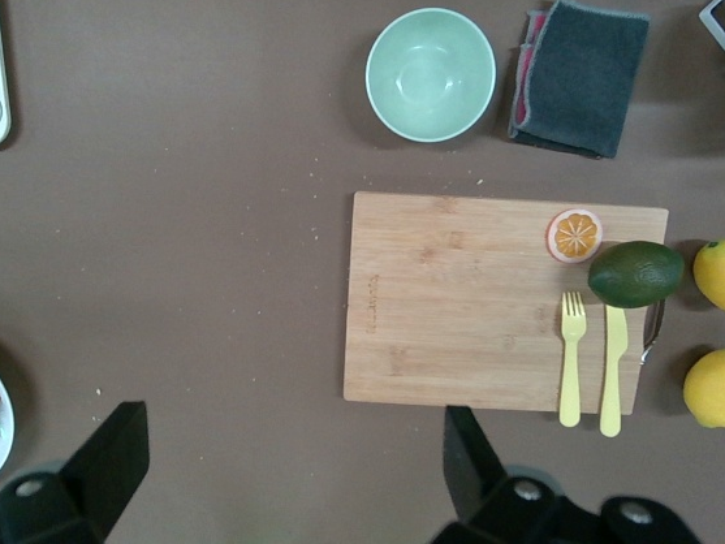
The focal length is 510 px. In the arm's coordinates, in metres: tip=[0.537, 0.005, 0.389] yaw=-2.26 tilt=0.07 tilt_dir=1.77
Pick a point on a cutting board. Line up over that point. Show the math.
Cutting board: pixel (461, 305)
Going straight down, the gripper lands at: (335, 228)
Error right in the image ≈ 0.136 m
Error up in the image ≈ -0.083 m
Image right, in the arm's axes = (cos(yaw), sin(yaw)) = (cos(-2.26), sin(-2.26)) = (-0.636, -0.772)
Image up, in the arm's axes = (-sin(yaw), cos(yaw)) = (0.772, -0.636)
Move = error right × image right + error up × image up = 0.136 × (-0.636, -0.772) + (-0.083) × (0.772, -0.636) = (-0.151, -0.052) m
Target = tip + move = (0.537, 0.005) + (-0.151, -0.052) = (0.386, -0.047) m
Distance to move = √((-0.151)² + (-0.052)²) = 0.160 m
Lined up before the move (within 0.02 m)? 0.160 ≥ 0.02, so no
